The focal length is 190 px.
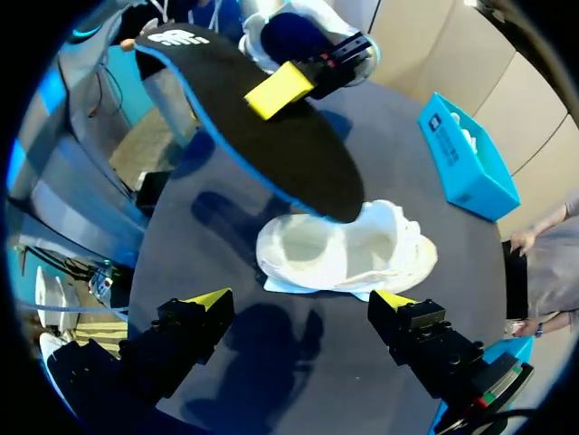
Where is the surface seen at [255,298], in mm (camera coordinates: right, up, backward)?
(-67, -109, -254)

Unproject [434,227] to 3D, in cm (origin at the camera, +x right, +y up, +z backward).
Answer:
(29.4, -1.1, -34.9)

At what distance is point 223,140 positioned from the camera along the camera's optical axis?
0.077m

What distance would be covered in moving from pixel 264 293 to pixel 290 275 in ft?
0.320

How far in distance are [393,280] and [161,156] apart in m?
1.761

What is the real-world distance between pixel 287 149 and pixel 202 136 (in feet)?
1.214

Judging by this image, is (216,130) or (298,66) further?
(298,66)

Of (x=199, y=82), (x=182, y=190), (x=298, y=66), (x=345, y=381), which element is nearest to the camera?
(x=199, y=82)

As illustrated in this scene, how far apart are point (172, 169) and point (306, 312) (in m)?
1.467

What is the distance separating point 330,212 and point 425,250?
21.9cm

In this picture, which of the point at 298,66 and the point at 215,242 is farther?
the point at 215,242

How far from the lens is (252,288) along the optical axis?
25.9cm

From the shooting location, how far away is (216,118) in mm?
76

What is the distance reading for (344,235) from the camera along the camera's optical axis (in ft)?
0.826

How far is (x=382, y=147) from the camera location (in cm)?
42.3

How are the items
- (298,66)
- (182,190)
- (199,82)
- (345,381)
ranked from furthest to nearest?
1. (182,190)
2. (345,381)
3. (298,66)
4. (199,82)

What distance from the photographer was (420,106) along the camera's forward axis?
60.5 centimetres

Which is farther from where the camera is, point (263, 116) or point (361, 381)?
point (361, 381)

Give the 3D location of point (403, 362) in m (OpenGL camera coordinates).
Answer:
(0.045, -0.062, -0.059)

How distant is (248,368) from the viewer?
208 mm

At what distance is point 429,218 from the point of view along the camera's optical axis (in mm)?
356

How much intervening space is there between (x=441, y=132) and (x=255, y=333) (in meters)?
0.663

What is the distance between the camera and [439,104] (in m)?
0.395
